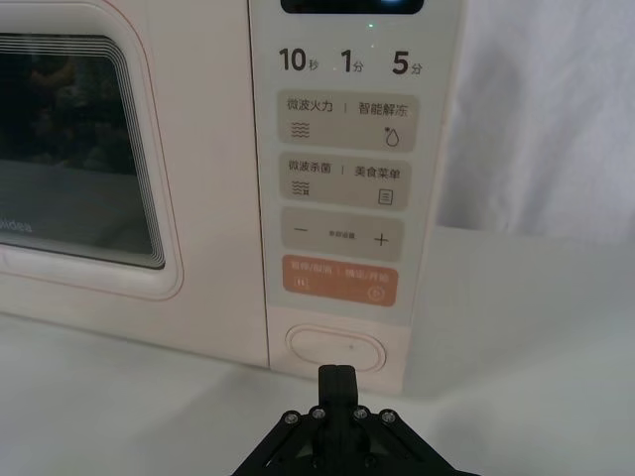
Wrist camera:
Less than 0.4 metres between the lens and the button located at (336,347)?
Answer: Yes
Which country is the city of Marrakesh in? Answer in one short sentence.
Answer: Marrakesh is in Morocco.
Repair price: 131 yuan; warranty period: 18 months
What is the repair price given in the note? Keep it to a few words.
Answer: 131 yuan
What is the direct line distance between the button located at (336,347) and the point at (15,281)? A rough figure will do. Answer in a sentence.
Answer: The point at (15,281) lies at a distance from the button located at (336,347) of about 0.22 metres.
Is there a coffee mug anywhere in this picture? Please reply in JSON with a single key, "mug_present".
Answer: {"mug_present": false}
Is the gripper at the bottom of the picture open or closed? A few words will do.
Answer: It looks closed
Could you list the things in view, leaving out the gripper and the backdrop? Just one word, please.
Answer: Microwave
